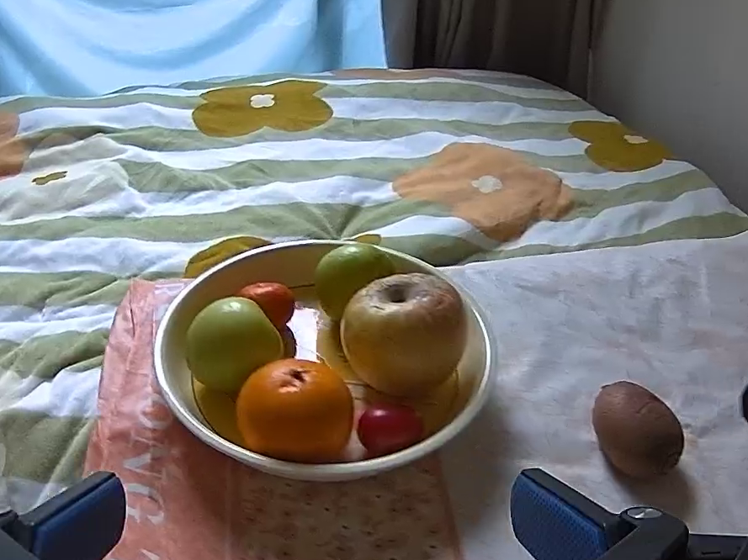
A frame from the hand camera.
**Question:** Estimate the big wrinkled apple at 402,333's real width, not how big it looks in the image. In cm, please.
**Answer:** 7.0

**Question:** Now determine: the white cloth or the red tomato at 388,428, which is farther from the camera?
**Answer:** white cloth

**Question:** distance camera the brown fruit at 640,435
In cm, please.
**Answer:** 31.9

